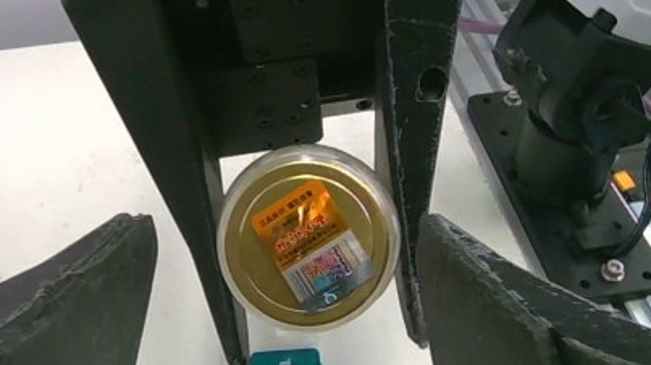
(1) Report the depth value at the yellow container near column 307, row 234.
Solution: 5.6in
(2) Determine the left-right offset of the yellow container near column 307, row 234 from the fingertips.
Solution: right 0.2in
